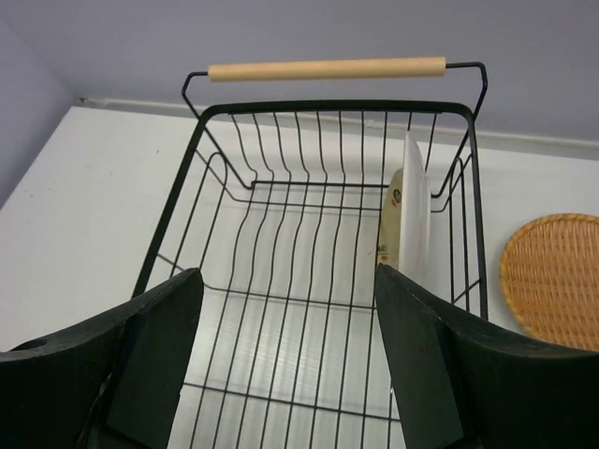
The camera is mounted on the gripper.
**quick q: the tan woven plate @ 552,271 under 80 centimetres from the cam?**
yep

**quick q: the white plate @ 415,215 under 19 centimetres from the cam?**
nope

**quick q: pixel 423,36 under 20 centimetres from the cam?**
nope

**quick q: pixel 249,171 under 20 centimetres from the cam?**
nope

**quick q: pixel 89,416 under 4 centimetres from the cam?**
nope

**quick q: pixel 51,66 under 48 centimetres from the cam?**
nope

